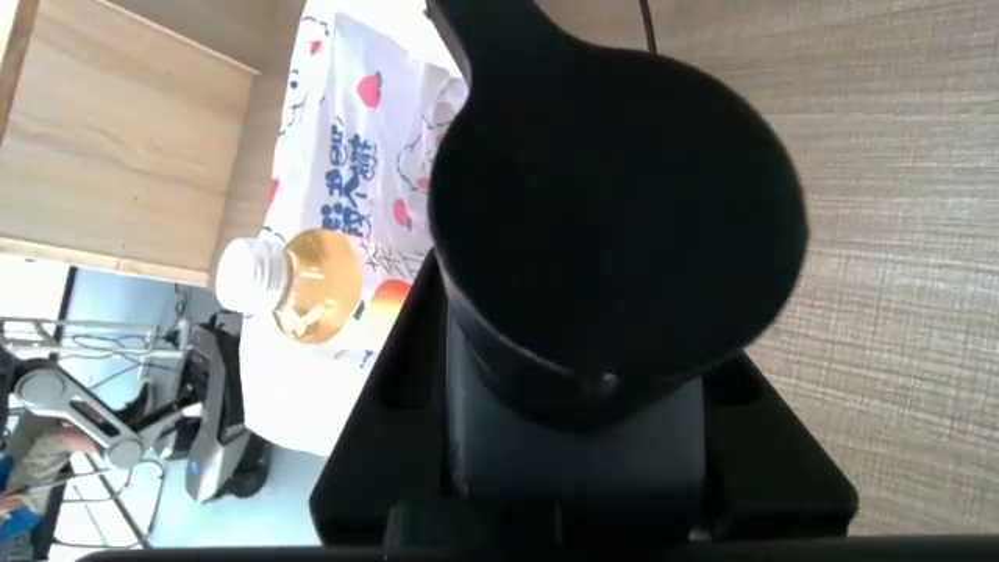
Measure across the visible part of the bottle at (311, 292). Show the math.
Physical size ~ 6.6 cm
Endpoints: (298, 340), (329, 230)
Apparent size = sqrt((329 - 298)**2 + (340 - 230)**2) = 114 px
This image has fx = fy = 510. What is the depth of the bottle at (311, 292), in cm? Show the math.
Distance = focal length * physical size / apparent size = 510 * 6.6 / 114 = 29.5 cm
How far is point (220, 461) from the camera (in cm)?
164.9
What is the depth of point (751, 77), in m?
0.28
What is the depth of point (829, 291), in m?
0.24
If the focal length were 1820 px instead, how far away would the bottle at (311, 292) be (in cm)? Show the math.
Distance = focal length * physical size / apparent size = 1820 * 6.6 / 114 = 105.4 cm
